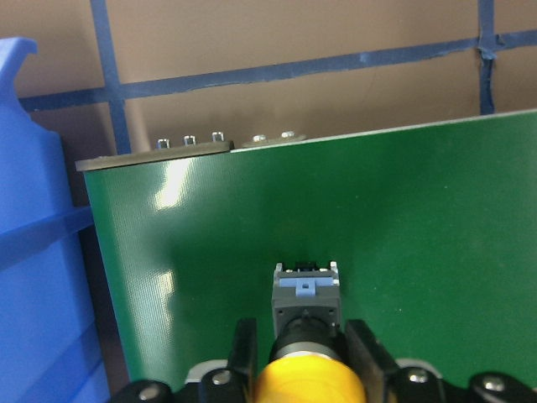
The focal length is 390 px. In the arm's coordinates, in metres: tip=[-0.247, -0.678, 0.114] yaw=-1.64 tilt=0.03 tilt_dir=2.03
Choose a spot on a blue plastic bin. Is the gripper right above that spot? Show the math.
Blue plastic bin: at (51, 361)
Spot straight below the gripper: (300, 342)
Offset right in the image ≈ -0.141 m
Offset up in the image ≈ -0.038 m
Image right, in the arm's axes = (cos(yaw), sin(yaw)) = (cos(-1.64), sin(-1.64)) = (-0.069, -0.998)
Image up, in the arm's axes = (-sin(yaw), cos(yaw)) = (0.998, -0.069)
Move = offset right × image right + offset up × image up = -0.141 × (-0.069, -0.998) + (-0.038) × (0.998, -0.069) = (-0.028, 0.143) m
Target = tip + move = (-0.247, -0.678) + (-0.028, 0.143) = (-0.275, -0.535) m
Distance to move = √((-0.028)² + 0.143²) = 0.146 m
Lined up (within 0.02 m)? 0.146 ≥ 0.02, so no
